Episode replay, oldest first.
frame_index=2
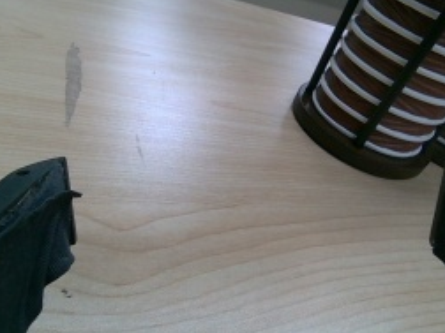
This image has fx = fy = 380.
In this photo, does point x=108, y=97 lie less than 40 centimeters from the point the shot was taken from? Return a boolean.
true
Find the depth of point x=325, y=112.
26.7 centimeters
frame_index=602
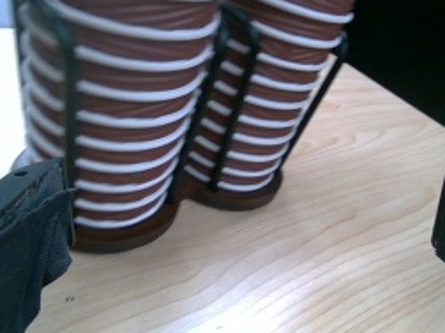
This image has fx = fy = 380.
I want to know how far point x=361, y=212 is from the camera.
32.7 centimeters
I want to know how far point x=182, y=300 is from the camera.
20.8 centimeters
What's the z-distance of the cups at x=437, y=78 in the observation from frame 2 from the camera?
22.0 centimeters
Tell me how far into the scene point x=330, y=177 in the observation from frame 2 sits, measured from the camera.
24.1 centimeters
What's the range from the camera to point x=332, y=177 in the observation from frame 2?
24.1 centimeters
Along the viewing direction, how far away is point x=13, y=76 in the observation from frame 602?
33.3 centimeters
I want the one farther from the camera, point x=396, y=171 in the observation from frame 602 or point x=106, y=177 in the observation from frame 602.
point x=396, y=171 in the observation from frame 602
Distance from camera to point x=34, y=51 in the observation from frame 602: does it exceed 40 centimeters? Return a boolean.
false
